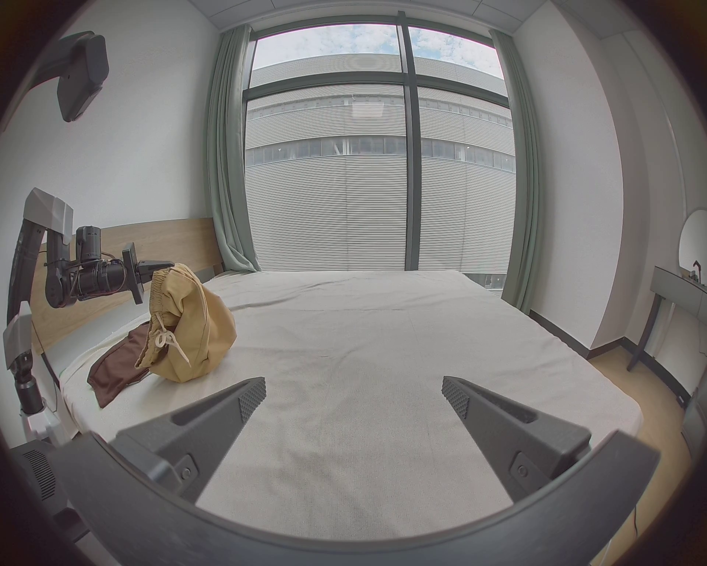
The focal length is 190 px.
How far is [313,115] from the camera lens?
47.18 inches

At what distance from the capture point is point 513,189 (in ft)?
3.990

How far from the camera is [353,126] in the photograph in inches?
48.70

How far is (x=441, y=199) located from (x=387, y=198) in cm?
42.0

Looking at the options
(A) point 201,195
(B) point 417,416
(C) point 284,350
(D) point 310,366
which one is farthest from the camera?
(A) point 201,195

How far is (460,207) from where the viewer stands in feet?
4.291

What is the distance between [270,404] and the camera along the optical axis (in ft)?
1.178

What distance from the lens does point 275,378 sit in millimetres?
434

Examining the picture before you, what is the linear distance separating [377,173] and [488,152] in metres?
0.964

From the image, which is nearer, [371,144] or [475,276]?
[371,144]

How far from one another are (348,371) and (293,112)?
5.996ft

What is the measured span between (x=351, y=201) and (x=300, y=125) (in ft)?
2.517

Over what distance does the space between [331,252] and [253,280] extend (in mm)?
631

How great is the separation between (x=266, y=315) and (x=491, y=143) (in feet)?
6.623

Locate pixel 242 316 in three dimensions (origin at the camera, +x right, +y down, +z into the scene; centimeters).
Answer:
(-47.4, 13.9, 74.3)

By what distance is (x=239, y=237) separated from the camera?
135.8 centimetres

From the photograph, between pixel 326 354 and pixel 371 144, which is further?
pixel 371 144

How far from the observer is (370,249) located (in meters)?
1.526

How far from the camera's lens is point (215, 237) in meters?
1.351

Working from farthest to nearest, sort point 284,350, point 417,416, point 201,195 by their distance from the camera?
point 201,195 > point 284,350 > point 417,416

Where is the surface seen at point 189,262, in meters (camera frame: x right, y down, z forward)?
(-1.149, -0.147, 1.083)

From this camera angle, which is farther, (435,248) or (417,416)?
(435,248)

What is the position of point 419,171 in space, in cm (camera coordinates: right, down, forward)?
(49.0, -83.1, 124.2)
